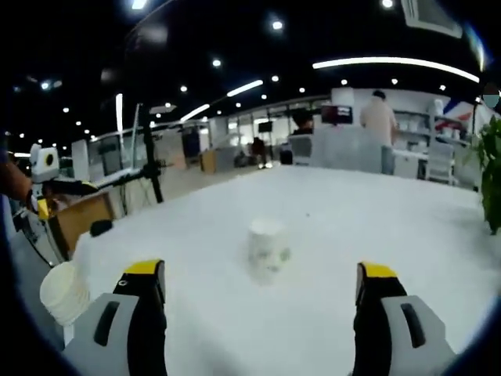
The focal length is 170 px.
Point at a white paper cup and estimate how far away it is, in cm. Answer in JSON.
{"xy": [268, 239], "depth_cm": 18.5}
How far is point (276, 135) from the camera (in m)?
5.854
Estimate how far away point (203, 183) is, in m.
4.171
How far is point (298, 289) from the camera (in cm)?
18.3
